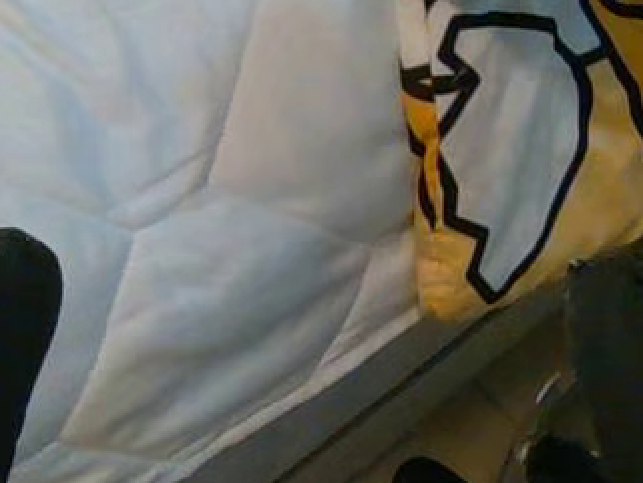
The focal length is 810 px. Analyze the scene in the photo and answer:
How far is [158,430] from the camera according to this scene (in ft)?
1.00

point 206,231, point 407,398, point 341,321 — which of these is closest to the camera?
point 206,231

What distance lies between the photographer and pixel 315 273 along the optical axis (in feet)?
1.07

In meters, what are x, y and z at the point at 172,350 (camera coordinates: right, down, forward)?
(-0.055, 0.040, 0.295)

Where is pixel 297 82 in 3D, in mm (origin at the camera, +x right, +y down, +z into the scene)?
(-9, -61, 312)

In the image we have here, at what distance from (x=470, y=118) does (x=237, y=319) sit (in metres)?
0.13

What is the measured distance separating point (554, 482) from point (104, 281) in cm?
36.9

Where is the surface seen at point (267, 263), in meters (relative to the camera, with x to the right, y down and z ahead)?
(-0.021, 0.008, 0.309)

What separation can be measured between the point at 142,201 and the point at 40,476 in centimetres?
10.4

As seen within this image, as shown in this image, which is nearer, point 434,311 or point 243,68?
point 243,68

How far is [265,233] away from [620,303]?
222mm

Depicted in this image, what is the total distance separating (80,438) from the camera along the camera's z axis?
28.5 cm

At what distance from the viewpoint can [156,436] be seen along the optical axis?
307mm

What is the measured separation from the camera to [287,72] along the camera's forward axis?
0.31 m

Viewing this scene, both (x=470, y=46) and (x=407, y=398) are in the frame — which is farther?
(x=407, y=398)

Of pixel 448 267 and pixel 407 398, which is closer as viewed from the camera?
pixel 448 267

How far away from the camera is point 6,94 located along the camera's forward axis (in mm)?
282

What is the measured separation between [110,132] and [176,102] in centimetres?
2.7

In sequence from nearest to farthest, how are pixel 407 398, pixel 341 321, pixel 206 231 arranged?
pixel 206 231 → pixel 341 321 → pixel 407 398

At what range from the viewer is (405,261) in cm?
35.8

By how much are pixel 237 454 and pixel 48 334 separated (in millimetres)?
293

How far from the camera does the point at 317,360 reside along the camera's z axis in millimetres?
348

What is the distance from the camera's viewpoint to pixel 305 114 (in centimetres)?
31.3
